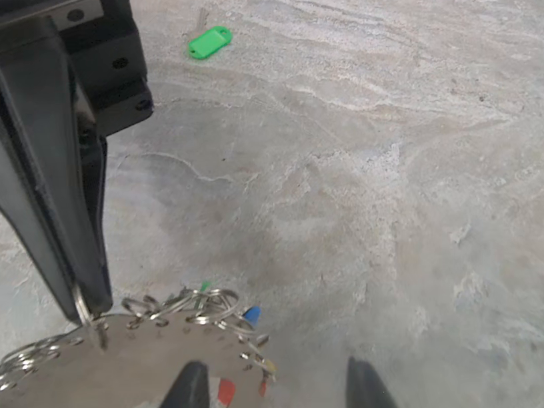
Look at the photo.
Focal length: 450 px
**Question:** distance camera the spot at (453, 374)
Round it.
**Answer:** The depth is 12 in.

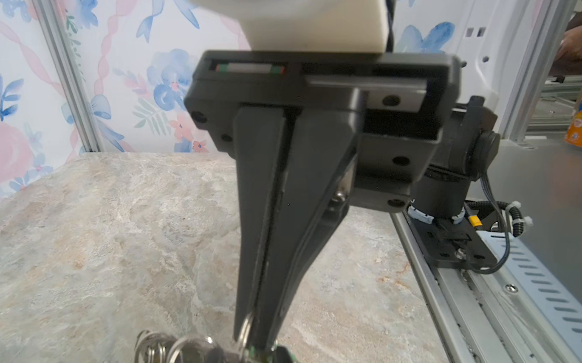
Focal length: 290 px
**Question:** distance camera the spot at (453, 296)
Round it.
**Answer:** The depth is 13 in.

